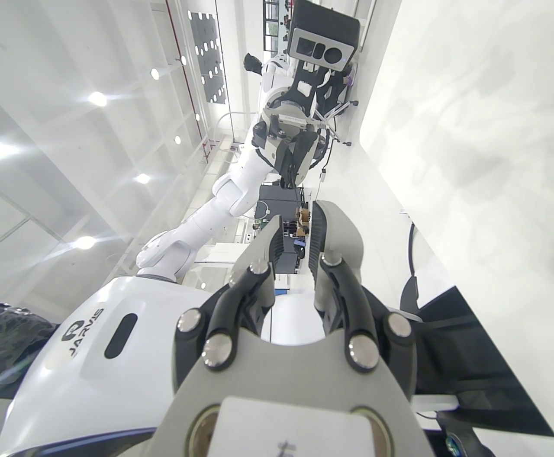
The distance between the lens and point (300,125) is 0.23m.
The camera is separated from point (326,182) by 3.62m.
Going straight from point (452,101) to point (211,27) covers 7.72m.
Measured from the camera, point (452,101) is 0.29m away.
In terms of distance to the camera, between point (148,20) and point (211,27) the larger belongs to point (211,27).
In this image, the depth of point (117,256) is roughly 4.61m.
As the crow flies, point (300,125) to point (125,143) is 5.98m.
